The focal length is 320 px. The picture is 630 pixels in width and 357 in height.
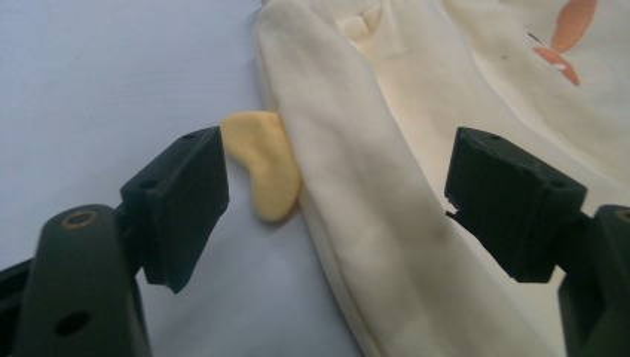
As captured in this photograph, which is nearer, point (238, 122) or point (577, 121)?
point (238, 122)

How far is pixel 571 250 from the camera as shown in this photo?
7.0 cm

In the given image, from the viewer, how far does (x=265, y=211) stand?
0.132 meters

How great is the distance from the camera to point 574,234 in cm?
7.0

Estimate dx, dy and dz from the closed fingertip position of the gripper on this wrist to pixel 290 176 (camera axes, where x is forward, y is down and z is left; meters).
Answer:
(0.025, 0.004, 0.015)

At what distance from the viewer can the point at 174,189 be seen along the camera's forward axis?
0.077 metres

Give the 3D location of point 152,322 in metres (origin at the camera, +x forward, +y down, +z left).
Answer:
(0.117, 0.052, 0.059)

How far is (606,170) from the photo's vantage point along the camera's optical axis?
0.156 metres

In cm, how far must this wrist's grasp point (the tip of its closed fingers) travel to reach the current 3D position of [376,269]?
4.2

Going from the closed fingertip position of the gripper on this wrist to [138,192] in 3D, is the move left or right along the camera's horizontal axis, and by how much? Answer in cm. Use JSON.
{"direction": "left", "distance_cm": 4.4}

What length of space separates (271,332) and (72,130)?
0.391 feet

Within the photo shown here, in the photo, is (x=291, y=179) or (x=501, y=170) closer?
(x=501, y=170)

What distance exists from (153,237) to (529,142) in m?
0.162

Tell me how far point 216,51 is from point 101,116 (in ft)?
0.203

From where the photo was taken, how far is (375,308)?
11.3 cm

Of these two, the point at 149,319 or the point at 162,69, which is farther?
the point at 162,69

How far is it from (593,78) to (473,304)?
0.494ft

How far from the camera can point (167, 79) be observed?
0.153 metres

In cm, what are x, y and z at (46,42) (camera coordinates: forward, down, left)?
(15.0, -6.4, 12.6)

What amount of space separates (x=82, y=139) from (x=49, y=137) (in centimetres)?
1.2

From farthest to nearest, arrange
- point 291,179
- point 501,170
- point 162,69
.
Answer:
point 162,69
point 291,179
point 501,170

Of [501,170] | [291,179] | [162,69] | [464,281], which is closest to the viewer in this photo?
[501,170]

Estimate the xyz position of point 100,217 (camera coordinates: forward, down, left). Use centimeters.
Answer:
(6.9, 0.8, 4.6)

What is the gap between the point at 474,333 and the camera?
0.112 meters

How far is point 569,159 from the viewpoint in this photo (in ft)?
0.501

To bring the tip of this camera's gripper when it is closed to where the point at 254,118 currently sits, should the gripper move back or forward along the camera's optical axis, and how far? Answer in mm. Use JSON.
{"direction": "forward", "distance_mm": 21}

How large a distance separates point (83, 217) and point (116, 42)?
0.124m
